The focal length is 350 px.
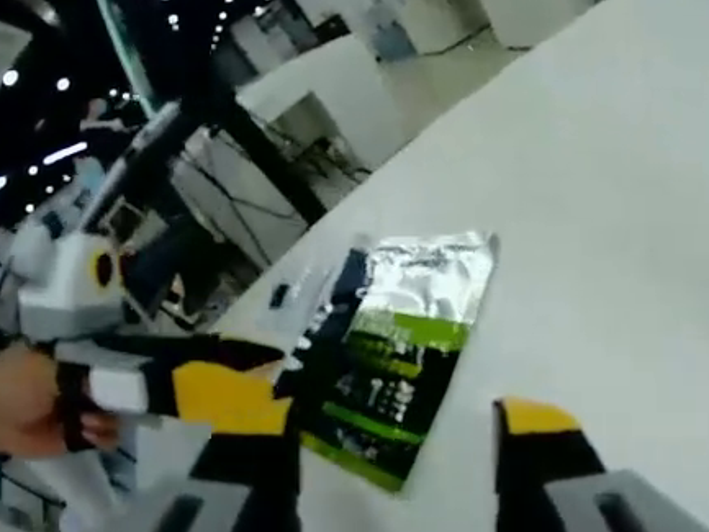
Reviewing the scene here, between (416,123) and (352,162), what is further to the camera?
(416,123)

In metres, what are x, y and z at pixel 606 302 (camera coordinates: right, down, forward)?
(0.121, 0.019, 0.133)

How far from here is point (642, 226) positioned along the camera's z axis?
0.459ft

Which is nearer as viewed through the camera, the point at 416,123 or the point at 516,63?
the point at 516,63

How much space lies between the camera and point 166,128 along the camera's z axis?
0.317m

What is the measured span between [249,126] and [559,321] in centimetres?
54.8

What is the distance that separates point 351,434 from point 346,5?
433.1 cm

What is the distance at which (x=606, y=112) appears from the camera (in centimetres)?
20.8

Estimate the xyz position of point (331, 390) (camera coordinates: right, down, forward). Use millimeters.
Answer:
(-15, 74, 196)

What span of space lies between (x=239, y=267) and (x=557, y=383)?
1.871m

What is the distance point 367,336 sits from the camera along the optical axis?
0.681 feet

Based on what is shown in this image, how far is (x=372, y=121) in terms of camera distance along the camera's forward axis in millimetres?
1731

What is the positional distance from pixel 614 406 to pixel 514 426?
6.4cm

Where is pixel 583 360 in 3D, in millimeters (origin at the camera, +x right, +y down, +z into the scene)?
(101, 44, 125)

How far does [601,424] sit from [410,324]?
11.9 centimetres

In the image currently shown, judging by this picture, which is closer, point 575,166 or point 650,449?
point 650,449

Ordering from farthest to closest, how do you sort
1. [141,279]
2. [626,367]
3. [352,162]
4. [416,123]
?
[416,123] > [352,162] > [141,279] > [626,367]

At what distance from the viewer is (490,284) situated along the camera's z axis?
0.597 ft

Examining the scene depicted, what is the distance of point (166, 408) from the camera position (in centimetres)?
14.4

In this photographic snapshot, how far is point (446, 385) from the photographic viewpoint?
0.522 feet

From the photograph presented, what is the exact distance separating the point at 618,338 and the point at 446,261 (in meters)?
0.116

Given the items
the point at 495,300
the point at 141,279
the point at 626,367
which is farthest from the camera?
the point at 141,279

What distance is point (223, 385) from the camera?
6.05 inches
